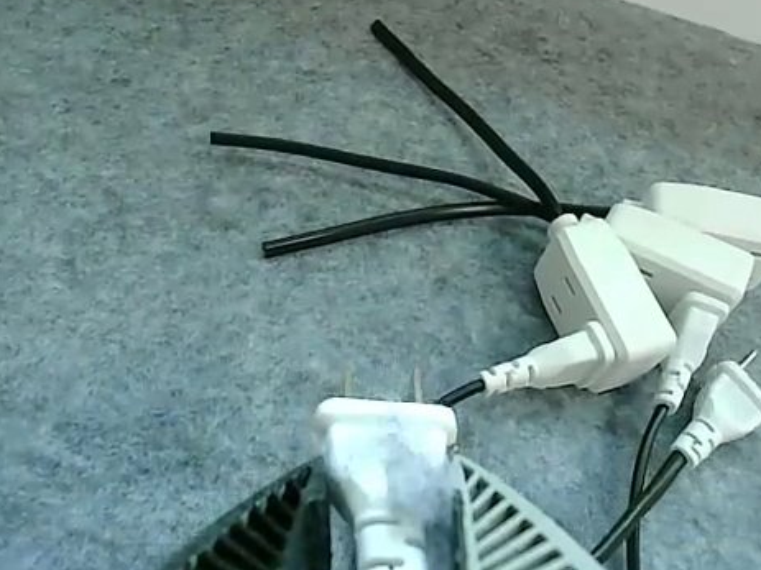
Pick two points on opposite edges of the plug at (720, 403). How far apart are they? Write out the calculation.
Physical span ≈ 2.0 cm
Edge pixels: (706, 378), (741, 438)
Span in pixels = √((741 − 706)² + (438 − 378)²) = 69 px
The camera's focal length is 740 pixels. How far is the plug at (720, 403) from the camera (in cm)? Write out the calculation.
Depth = focal length × physical span ÷ span in pixels = 740 × 2.0 ÷ 69 = 21.4 cm
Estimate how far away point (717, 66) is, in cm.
34.6
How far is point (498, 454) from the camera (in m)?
0.215
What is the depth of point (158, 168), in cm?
24.8
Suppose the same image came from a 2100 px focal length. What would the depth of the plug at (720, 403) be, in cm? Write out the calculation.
Depth = focal length × physical span ÷ span in pixels = 2100 × 2.0 ÷ 69 = 60.9 cm
